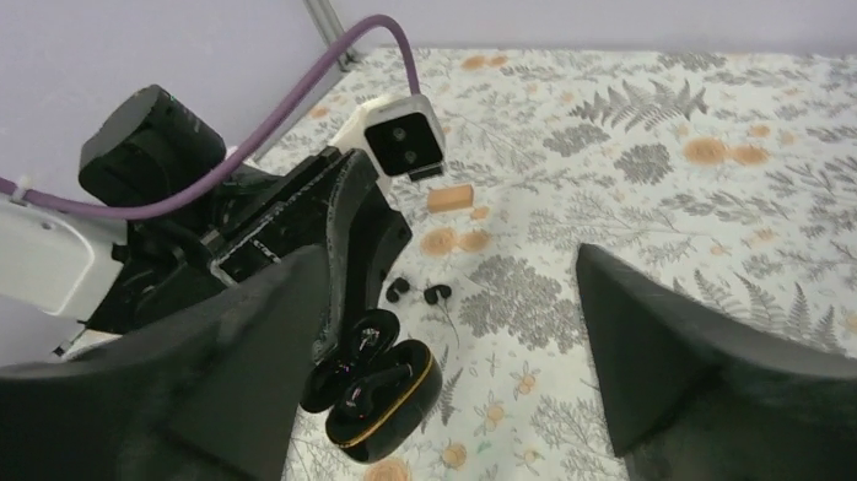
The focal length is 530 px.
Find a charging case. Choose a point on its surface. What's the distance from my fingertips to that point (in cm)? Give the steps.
Where the fingertips would meet: pixel (449, 258), depth ≈ 14.9 cm
Charging case: pixel (368, 352), depth ≈ 23.0 cm
Ahead = object depth − fingertip depth = 23.0 − 14.9 = 8.1 cm
Right of the fingertips ≈ -3.5 cm
Down from the fingertips ≈ 5.1 cm
Distance = √(ahead² + right² + down²) = √(8.1² + (-3.5)² + 5.1²) = 10.2 cm
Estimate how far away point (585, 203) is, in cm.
53.9
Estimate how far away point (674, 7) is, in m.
0.641
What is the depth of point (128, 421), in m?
0.062
